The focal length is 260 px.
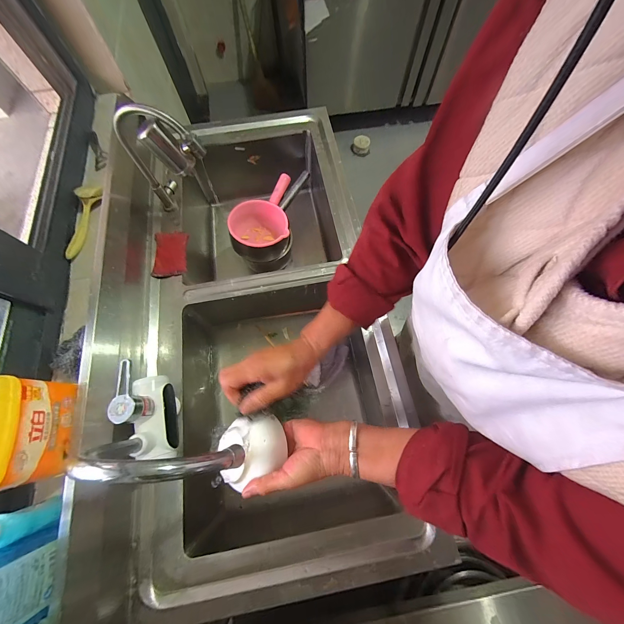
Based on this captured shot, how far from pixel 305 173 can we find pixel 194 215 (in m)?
0.473

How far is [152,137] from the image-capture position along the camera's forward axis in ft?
1.708

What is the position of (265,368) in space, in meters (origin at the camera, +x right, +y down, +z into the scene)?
(-0.063, 0.076, 0.357)

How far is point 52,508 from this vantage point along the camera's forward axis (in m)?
0.417

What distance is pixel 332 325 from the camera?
368 millimetres

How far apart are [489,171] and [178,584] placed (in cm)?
71.3

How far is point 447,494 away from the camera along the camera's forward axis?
271 mm

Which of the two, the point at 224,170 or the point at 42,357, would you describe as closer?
the point at 42,357

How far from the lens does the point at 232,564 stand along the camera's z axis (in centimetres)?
45.9

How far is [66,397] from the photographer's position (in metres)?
0.442

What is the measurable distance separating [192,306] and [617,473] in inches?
26.82

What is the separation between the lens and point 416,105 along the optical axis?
1734mm

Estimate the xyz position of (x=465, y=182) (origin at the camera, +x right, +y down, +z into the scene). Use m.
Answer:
(0.122, -0.103, 0.211)

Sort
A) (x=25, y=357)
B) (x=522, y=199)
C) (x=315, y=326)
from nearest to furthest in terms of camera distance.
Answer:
(x=522, y=199) → (x=315, y=326) → (x=25, y=357)

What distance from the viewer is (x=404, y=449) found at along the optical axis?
308 mm

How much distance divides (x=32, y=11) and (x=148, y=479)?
111.4cm

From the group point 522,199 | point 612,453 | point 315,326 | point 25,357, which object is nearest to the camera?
point 612,453

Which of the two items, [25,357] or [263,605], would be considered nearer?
[263,605]

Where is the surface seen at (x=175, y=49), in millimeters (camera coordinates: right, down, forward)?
(-948, -1820, 1835)

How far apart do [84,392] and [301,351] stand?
423mm

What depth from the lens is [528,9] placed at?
6.59 inches

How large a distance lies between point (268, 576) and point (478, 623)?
1.675 feet

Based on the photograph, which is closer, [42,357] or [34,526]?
[34,526]
